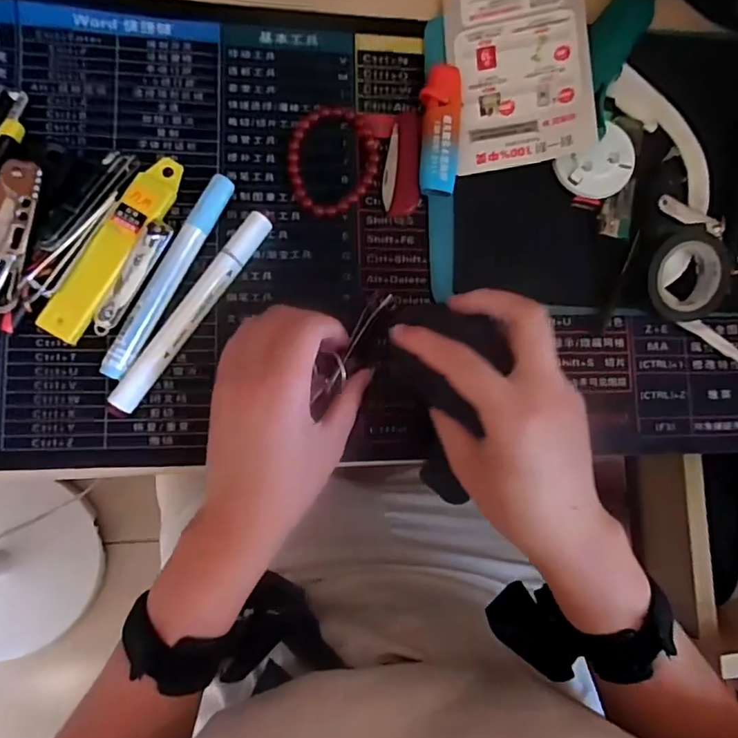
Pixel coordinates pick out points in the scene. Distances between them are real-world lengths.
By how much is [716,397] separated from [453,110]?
26.2 cm

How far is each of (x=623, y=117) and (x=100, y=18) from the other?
0.348 m

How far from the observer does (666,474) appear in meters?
0.446

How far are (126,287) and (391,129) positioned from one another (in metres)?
0.197

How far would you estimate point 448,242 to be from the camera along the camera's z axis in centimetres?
35.7

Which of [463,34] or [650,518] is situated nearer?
[463,34]

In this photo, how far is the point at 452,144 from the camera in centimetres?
35.4

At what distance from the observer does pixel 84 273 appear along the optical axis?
0.325m

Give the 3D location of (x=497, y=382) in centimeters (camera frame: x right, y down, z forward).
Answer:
(6.4, 0.7, 26.4)

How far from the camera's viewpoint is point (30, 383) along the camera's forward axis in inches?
12.76

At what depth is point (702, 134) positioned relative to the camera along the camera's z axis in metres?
0.372

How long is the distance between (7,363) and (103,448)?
7.5cm

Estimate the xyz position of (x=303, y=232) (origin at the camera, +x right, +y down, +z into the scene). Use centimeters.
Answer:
(-4.1, -8.7, 35.3)

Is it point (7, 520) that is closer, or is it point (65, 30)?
point (65, 30)

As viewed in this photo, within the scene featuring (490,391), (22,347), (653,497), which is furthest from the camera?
(653,497)

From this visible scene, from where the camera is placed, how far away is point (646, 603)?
289 millimetres

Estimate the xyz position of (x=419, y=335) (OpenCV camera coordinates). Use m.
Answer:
(0.027, -0.017, 0.283)

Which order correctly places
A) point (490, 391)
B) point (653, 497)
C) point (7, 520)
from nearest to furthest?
point (490, 391) → point (653, 497) → point (7, 520)

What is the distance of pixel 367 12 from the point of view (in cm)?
37.8

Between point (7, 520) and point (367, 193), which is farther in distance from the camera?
point (7, 520)

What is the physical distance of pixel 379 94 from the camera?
372 millimetres

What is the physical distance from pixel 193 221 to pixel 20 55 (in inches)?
5.99

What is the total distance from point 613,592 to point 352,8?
1.316ft
